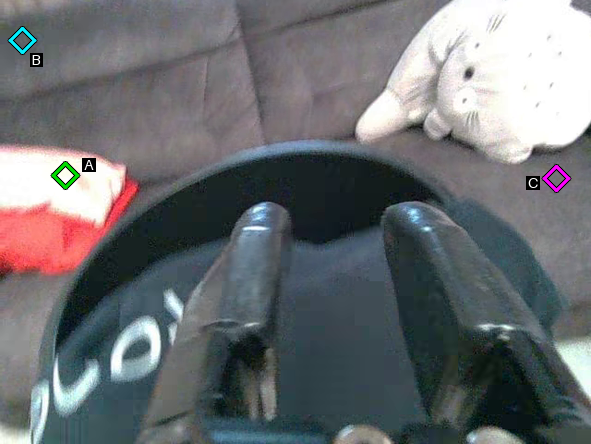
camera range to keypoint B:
98.2cm.
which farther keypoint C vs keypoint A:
Keypoint A.
